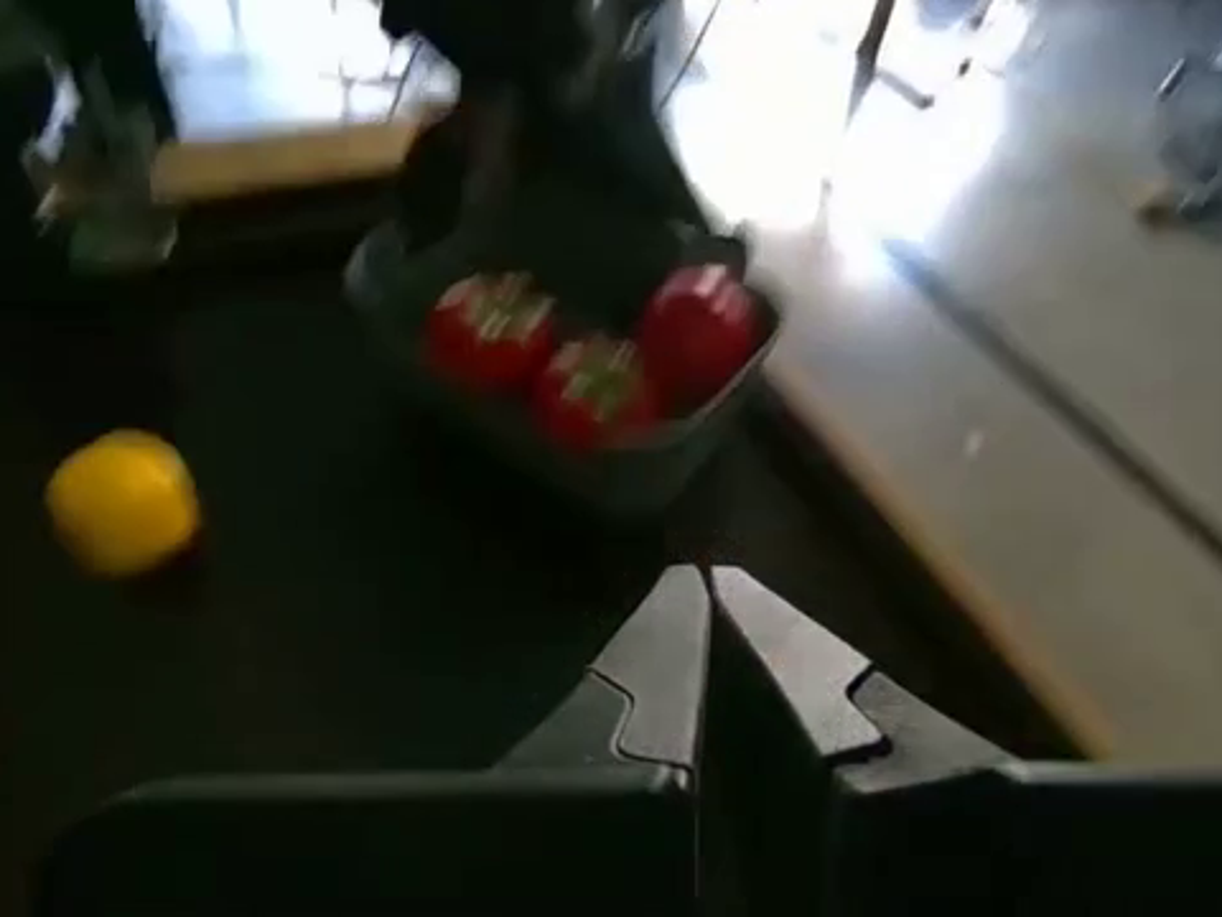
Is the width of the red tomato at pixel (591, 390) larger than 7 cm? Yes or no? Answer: no
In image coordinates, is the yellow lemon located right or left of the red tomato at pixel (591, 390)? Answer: left
